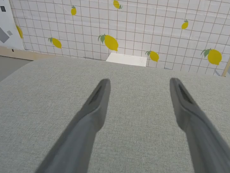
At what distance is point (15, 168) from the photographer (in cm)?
19.9

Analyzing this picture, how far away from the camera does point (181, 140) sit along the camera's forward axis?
0.22 metres

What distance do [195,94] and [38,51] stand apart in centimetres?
104.5

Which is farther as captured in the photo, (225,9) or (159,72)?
(225,9)

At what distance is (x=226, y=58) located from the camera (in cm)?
79.1

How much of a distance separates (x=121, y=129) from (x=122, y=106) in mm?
48

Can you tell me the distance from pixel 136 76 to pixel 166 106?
10.9cm

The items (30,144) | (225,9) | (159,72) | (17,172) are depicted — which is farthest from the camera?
(225,9)

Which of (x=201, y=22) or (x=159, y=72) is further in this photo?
(x=201, y=22)

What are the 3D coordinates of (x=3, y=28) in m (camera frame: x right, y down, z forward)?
(-0.699, -0.364, 1.013)

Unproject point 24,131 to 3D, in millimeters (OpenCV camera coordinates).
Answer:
(-128, 64, 242)

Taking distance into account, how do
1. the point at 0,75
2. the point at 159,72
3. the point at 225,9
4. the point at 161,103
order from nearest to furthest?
1. the point at 161,103
2. the point at 159,72
3. the point at 225,9
4. the point at 0,75

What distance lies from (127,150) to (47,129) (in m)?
0.12

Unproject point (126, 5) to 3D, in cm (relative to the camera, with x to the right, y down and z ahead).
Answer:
(5.7, -41.0, 75.5)

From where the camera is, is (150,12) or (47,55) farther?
(47,55)

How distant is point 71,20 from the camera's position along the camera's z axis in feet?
2.86

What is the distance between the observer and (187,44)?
79.8cm

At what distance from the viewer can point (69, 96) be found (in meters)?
0.30

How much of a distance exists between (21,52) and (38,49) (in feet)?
0.48

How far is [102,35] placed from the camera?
887 mm

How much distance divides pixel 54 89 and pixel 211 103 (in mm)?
306

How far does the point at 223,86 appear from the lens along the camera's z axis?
0.33 meters

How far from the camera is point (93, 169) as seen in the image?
0.20m
